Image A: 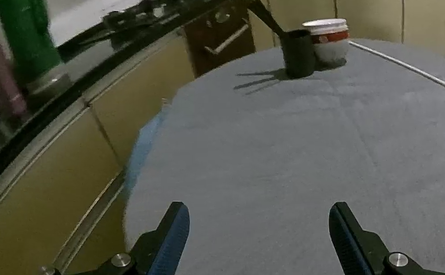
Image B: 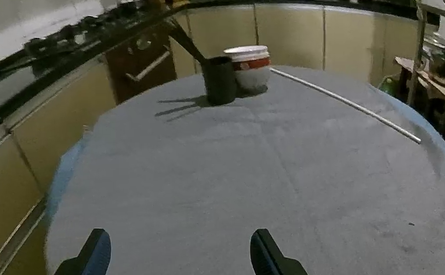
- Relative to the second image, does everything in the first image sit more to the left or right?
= right
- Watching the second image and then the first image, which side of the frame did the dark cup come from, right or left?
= left
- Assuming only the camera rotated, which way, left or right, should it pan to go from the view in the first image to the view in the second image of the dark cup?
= right
